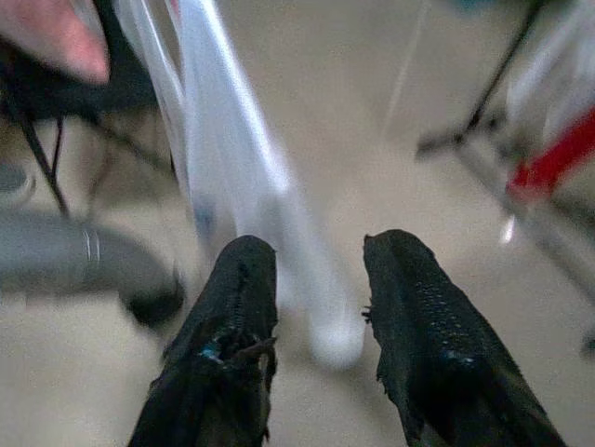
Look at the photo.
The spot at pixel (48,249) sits 38 cm from the camera.
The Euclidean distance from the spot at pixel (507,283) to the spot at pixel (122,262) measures 85 cm.
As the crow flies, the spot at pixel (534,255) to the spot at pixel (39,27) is 119 cm.
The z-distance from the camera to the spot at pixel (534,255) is 93 cm.
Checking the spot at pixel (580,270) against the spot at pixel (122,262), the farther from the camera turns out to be the spot at pixel (580,270).
